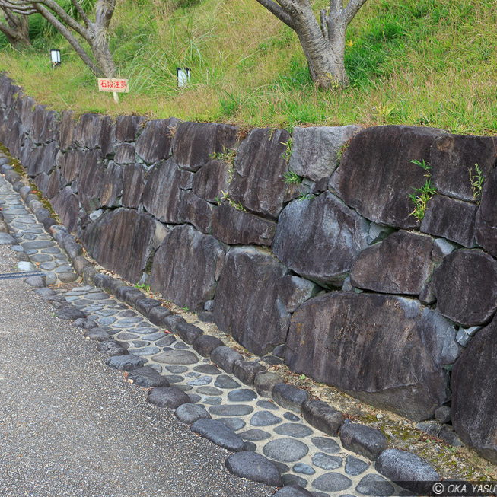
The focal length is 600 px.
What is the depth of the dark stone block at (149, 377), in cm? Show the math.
Edge pixels: (128, 376), (169, 385)
Real size ≈ 29.6 cm
Apparent size = √((169 - 128)² + (385 - 376)²) = 42 px
Distance = focal length · real size / apparent size = 600 · 29.6 / 42 = 422.9 cm
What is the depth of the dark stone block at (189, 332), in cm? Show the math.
Edge pixels: (179, 323), (195, 340)
Real size ≈ 18.8 cm
Apparent size = √((195 - 179)² + (340 - 323)²) = 23 px
Distance = focal length · real size / apparent size = 600 · 18.8 / 23 = 490.4 cm
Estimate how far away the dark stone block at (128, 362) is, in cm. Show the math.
Edge pixels: (107, 364), (146, 360)
Real size ≈ 28.7 cm
Apparent size = √((146 - 107)² + (364 - 360)²) = 39 px
Distance = focal length · real size / apparent size = 600 · 28.7 / 39 = 441.5 cm
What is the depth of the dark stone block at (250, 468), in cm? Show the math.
Edge pixels: (225, 459), (281, 475)
Real size ≈ 30.8 cm
Apparent size = √((281 - 225)² + (475 - 459)²) = 58 px
Distance = focal length · real size / apparent size = 600 · 30.8 / 58 = 318.6 cm
